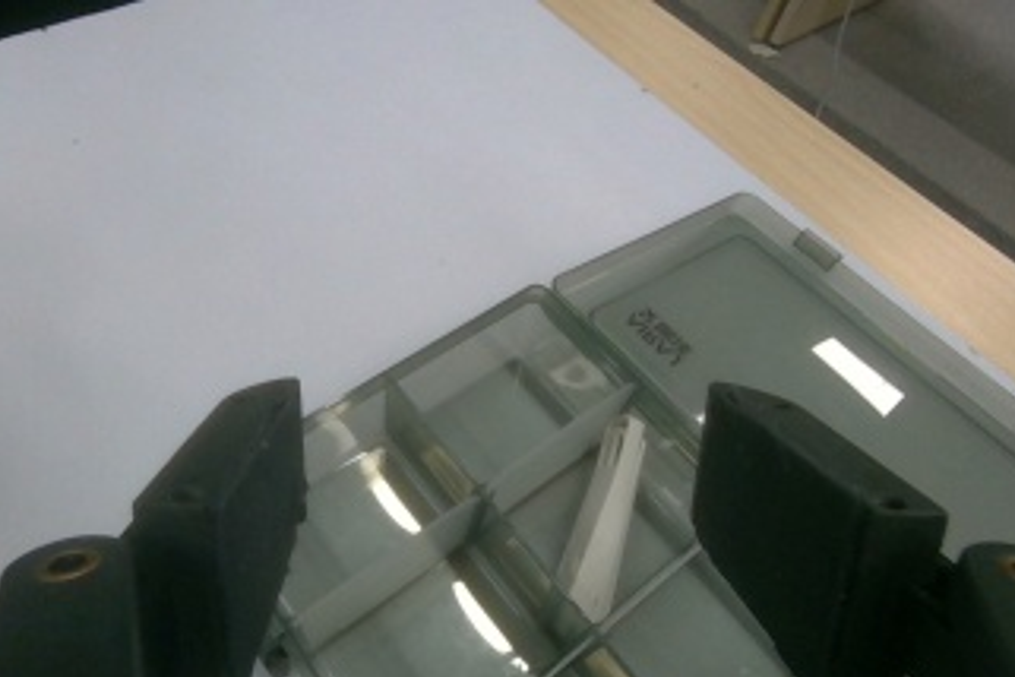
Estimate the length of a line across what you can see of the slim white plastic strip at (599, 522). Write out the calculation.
Real size ~ 1.6 cm
Opposite edges: (575, 518), (628, 529)
Size in pixels = sqrt((628 - 575)**2 + (529 - 518)**2) = 54 px
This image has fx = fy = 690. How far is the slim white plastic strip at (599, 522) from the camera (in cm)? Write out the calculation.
Distance from the camera = focal length * real size / size in pixels = 690 * 1.6 / 54 = 20.4 cm
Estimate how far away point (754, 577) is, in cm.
8.6
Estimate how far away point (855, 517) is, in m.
0.068
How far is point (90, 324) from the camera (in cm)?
26.3
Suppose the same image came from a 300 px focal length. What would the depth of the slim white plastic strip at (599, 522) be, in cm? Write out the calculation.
Distance from the camera = focal length * real size / size in pixels = 300 * 1.6 / 54 = 8.9 cm
